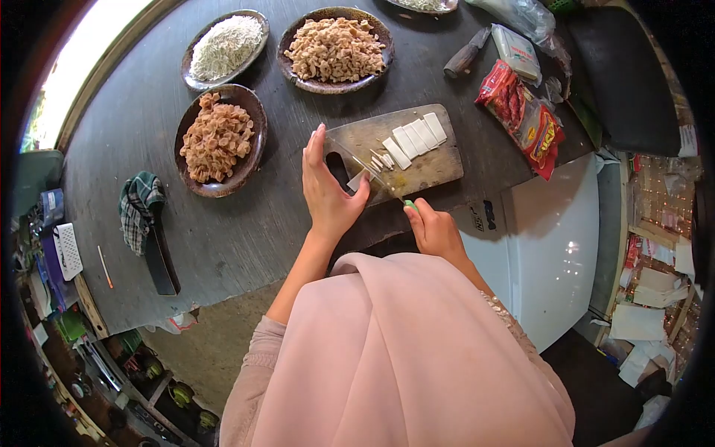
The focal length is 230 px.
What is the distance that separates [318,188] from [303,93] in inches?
6.70

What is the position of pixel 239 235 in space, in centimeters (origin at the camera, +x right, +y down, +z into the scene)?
(-21.2, 0.6, 35.9)

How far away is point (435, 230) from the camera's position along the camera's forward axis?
30.6cm

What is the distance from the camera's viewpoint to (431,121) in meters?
0.32

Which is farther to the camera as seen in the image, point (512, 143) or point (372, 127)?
point (512, 143)

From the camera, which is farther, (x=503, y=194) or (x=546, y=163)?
(x=503, y=194)

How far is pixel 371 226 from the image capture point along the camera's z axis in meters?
0.37

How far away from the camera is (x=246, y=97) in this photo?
0.28 m

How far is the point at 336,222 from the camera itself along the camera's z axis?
0.32 meters

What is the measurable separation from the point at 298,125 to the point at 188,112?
0.21 metres

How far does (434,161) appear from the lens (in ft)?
1.12

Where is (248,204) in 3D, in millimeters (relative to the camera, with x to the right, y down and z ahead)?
(-188, -47, 349)

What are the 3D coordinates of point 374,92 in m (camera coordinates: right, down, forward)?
(0.023, -0.228, 0.322)

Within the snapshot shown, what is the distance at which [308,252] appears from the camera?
33.5 cm

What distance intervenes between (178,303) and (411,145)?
58.5 cm

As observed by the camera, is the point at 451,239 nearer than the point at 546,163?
Yes

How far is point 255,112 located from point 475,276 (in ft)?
1.39

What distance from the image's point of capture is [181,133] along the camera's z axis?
279 mm

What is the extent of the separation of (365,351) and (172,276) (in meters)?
0.45

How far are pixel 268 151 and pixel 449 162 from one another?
0.30m

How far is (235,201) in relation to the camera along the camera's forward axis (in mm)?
345
